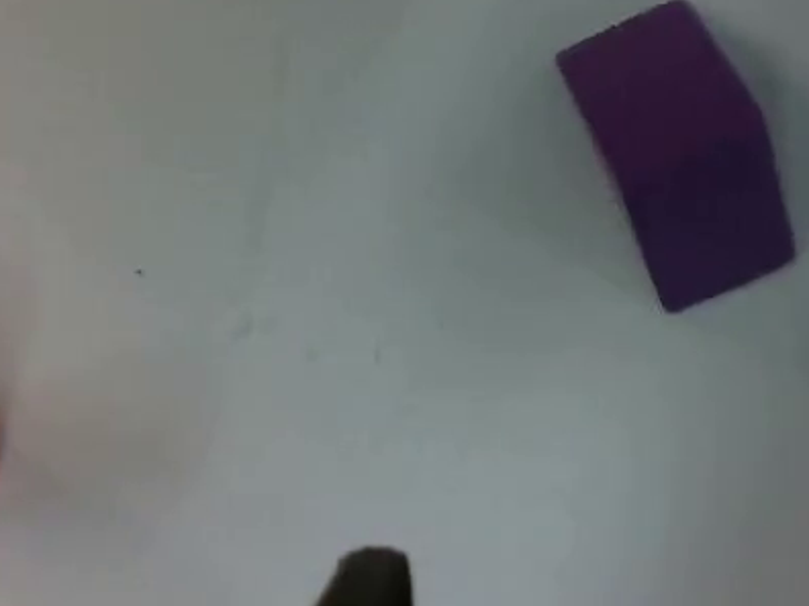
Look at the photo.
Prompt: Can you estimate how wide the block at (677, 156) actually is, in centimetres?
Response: Maybe 2.9 cm.

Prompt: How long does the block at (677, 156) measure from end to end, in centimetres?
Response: About 5.9 cm, I think.

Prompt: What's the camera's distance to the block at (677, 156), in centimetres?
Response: I'd say 22.4 cm.

